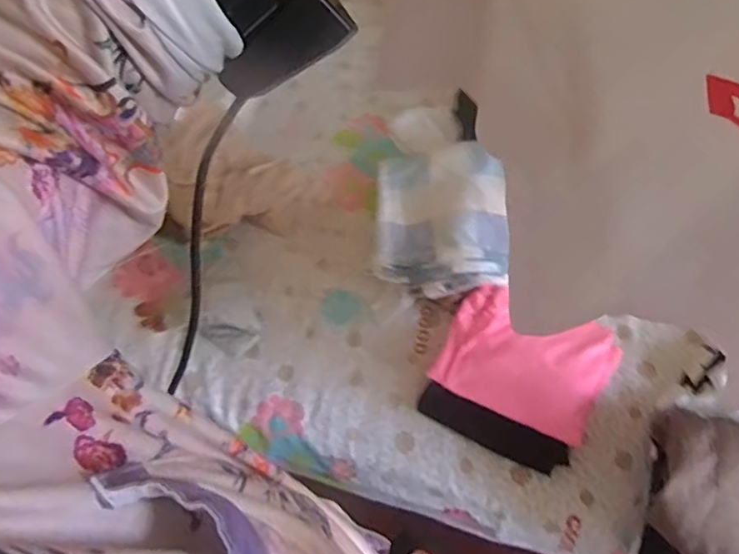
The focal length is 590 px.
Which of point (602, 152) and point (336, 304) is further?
point (336, 304)

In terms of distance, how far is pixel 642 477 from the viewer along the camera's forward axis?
81.9 cm

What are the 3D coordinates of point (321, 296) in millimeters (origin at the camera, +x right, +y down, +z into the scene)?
(-76, 31, 1062)

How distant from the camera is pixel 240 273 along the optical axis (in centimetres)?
109.1

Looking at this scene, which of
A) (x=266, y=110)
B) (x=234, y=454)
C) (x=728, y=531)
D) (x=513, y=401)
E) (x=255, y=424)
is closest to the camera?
(x=234, y=454)

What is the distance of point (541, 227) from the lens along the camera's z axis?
550 mm

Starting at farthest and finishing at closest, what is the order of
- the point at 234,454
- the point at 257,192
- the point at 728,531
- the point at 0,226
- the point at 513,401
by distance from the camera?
the point at 257,192, the point at 513,401, the point at 728,531, the point at 234,454, the point at 0,226

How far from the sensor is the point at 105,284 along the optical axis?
1.125m

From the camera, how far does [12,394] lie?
0.260 meters

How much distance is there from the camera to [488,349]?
3.054ft

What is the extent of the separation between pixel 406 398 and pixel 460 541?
506 millimetres

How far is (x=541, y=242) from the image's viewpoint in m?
0.570

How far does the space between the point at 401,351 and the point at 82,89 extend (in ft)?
2.425

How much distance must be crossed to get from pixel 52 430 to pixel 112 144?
130 millimetres

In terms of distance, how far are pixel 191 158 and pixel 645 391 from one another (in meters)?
0.864

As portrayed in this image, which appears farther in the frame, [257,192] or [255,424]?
[257,192]

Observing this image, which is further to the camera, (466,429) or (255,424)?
(255,424)

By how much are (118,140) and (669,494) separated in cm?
68.7

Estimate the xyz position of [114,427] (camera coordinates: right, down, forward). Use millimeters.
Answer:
(-111, 67, 295)

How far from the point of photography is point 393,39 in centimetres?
45.9

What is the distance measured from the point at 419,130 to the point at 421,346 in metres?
0.461

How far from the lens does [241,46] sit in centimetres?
29.7

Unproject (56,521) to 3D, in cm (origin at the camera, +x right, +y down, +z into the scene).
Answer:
(-11.5, 9.1, 25.5)
